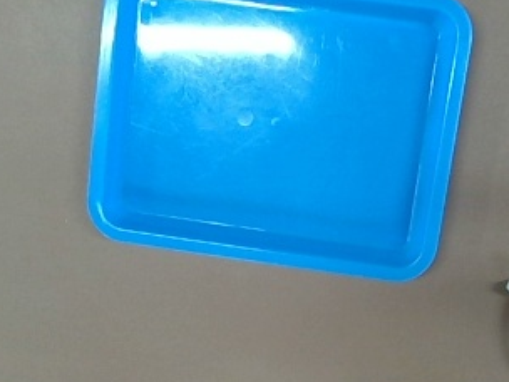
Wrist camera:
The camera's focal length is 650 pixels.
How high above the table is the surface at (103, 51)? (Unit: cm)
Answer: It's 2.0 centimeters up.
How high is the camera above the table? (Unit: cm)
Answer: It's 62.2 centimeters up.
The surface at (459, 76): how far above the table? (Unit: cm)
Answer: It's 2.3 centimeters up.
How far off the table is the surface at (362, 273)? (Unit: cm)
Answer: Its height is 2.5 centimeters.
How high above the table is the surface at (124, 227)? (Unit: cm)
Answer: It's 2.3 centimeters up.
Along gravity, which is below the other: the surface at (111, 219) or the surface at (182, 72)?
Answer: The surface at (182, 72) is lower.
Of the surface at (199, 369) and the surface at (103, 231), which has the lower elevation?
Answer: It's the surface at (199, 369).
